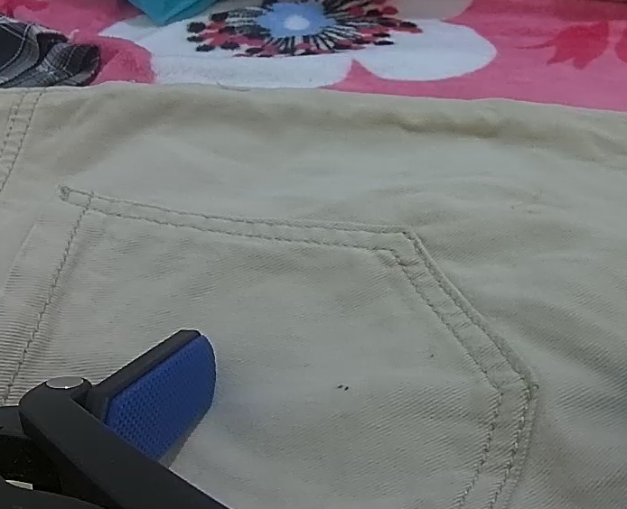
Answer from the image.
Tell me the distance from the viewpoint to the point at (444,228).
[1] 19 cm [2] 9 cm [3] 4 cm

[1]

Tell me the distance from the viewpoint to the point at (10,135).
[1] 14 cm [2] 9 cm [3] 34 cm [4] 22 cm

[4]

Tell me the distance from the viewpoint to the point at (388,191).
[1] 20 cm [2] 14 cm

[1]

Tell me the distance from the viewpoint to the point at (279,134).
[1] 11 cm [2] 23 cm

[2]

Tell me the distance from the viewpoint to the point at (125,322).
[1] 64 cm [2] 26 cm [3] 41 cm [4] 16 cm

[4]

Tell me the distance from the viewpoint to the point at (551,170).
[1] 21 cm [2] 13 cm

[1]

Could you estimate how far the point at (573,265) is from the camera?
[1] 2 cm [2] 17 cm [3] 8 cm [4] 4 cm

[2]

